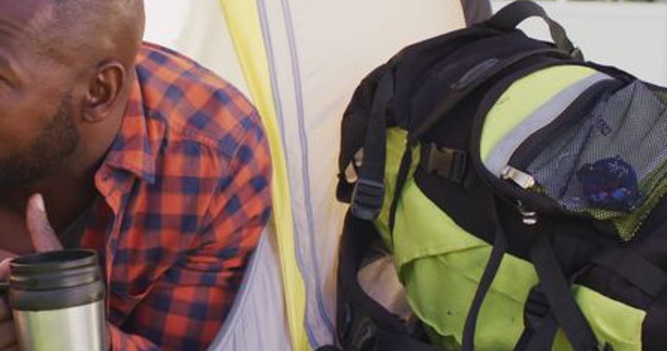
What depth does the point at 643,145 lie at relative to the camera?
2726 millimetres

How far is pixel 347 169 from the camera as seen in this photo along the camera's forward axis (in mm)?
2969

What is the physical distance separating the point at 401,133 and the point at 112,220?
586mm

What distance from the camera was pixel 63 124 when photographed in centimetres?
252

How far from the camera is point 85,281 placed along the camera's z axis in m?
2.16

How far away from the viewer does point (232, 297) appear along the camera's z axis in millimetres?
2723

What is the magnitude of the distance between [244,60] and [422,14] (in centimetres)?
51

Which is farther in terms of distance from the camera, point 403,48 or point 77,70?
point 403,48

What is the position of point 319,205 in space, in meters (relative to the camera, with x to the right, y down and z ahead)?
(-0.03, 0.06, 2.95)

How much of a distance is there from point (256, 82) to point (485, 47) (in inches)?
17.5

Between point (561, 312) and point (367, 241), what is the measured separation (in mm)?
448

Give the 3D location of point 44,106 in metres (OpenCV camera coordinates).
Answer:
(-0.46, -0.11, 2.48)

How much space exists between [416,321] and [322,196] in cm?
29

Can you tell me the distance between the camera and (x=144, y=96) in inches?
108

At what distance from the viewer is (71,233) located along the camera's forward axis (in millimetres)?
2691

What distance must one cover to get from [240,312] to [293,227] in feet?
0.79

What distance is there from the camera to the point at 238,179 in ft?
8.84

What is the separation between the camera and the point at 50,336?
7.10 ft

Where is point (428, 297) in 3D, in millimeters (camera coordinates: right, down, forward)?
(169, 220, 2891)

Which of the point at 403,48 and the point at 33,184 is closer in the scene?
the point at 33,184

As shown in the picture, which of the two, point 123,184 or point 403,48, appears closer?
point 123,184
